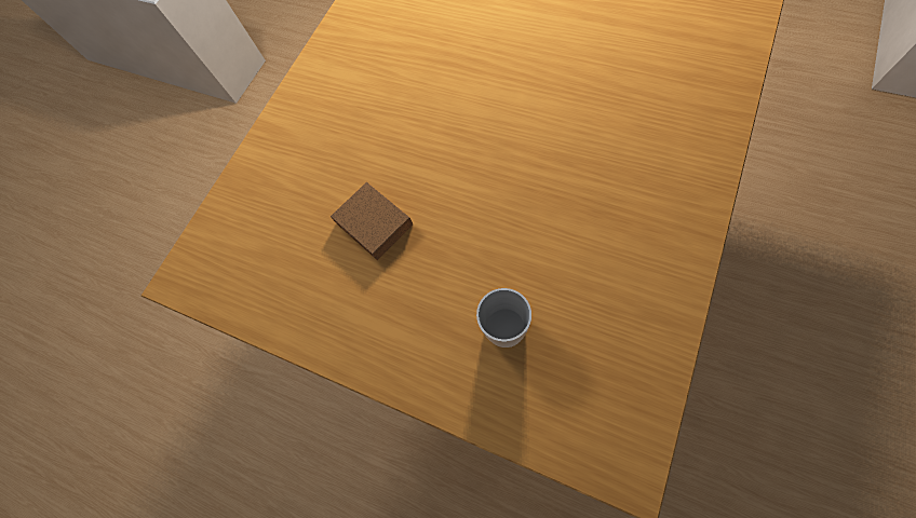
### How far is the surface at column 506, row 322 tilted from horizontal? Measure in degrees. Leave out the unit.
0

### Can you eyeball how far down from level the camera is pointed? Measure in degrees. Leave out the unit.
67

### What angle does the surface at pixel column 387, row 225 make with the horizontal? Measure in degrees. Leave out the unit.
0

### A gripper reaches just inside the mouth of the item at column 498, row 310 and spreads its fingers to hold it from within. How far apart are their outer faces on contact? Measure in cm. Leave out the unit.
6

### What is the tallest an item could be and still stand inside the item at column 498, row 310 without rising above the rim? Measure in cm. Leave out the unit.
7

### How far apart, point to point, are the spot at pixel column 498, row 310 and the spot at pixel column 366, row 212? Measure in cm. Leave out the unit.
25

